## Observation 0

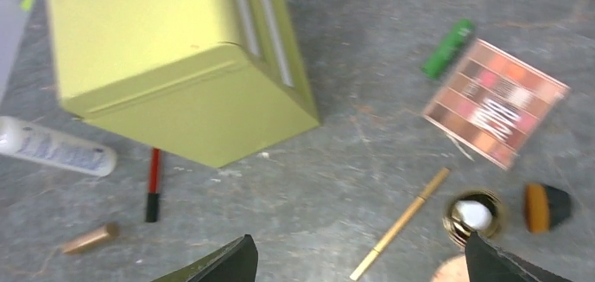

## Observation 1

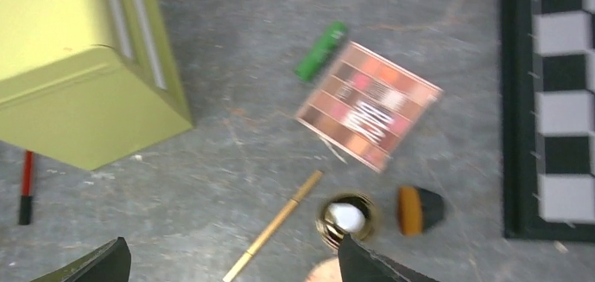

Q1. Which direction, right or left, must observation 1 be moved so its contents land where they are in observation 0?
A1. right

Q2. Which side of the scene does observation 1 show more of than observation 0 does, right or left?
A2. right

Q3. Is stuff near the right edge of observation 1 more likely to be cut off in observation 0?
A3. yes

